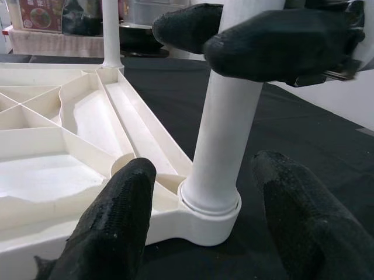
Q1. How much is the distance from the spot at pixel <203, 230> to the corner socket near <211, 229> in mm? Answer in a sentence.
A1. That's roughly 6 millimeters.

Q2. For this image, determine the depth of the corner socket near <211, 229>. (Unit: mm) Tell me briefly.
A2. Around 197 millimeters.

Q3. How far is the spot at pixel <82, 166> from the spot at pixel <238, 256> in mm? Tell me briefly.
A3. Roughly 190 millimeters.

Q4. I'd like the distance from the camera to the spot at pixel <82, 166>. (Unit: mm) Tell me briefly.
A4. Roughly 267 millimeters from the viewpoint.

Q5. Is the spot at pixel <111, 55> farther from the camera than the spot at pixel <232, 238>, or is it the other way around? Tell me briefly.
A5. The spot at pixel <111, 55>.

